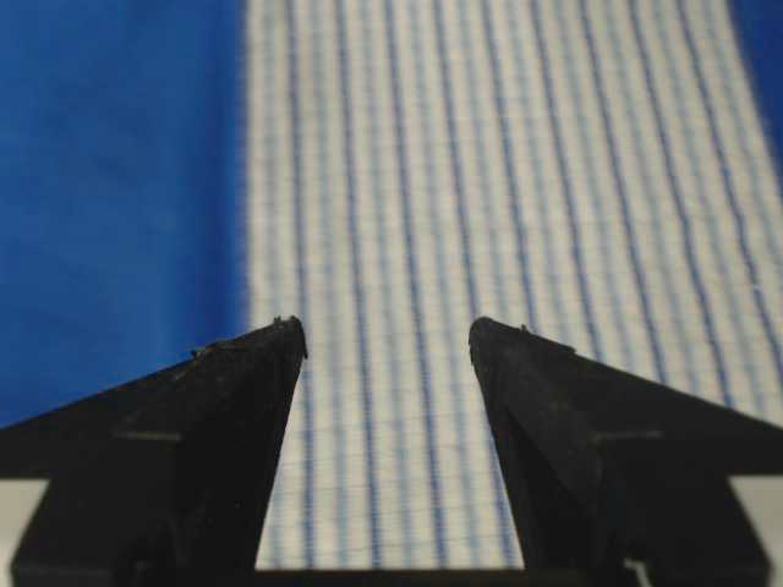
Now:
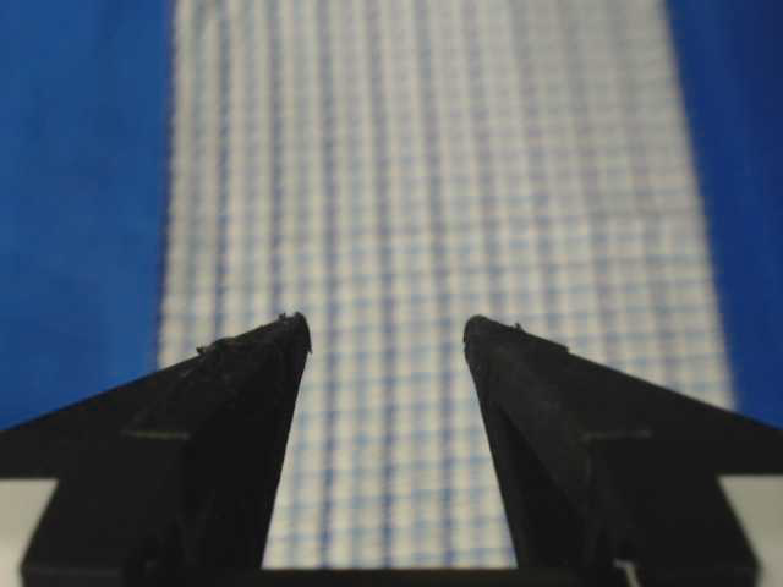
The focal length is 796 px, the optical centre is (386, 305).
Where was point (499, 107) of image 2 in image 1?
[522, 98]
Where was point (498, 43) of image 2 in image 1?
[521, 34]
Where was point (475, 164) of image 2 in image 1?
[496, 155]
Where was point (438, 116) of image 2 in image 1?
[459, 108]
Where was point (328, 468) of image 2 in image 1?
[340, 462]
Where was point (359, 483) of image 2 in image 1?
[371, 478]
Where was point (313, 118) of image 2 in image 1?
[332, 109]
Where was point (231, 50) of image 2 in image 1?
[251, 42]
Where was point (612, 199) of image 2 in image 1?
[637, 192]
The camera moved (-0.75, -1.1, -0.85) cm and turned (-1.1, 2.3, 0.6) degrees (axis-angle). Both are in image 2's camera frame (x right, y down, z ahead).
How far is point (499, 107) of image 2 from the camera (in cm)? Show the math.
Same point in image 1: (522, 98)
Lens distortion: small
With the camera's turn undone = (522, 98) rotated by (1.1, -2.3, -0.6) degrees = (488, 82)
Disparity in y = 82 − 107 = -25 px
Pixels from centre = 82 − 305 = -223 px
Depth = (focal length × move down − pixels from centre × move ahead) ÷ disparity = (796 × (-1.1) − (-223) × (-0.85)) ÷ (-25) = (-875.6 − 189.55) ÷ (-25) = -1065.15 ÷ (-25) = 42.6 cm
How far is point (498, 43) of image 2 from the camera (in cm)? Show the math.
Same point in image 1: (521, 34)
Lens distortion: small
With the camera's turn undone = (521, 34) rotated by (1.1, -2.3, -0.6) degrees = (486, 17)
Disparity in y = 17 − 43 = -26 px
Pixels from centre = 17 − 305 = -288 px
Depth = (focal length × move down − pixels from centre × move ahead) ÷ disparity = (796 × (-1.1) − (-288) × (-0.85)) ÷ (-26) = (-875.6 − 244.8) ÷ (-26) = -1120.4 ÷ (-26) = 43.1 cm
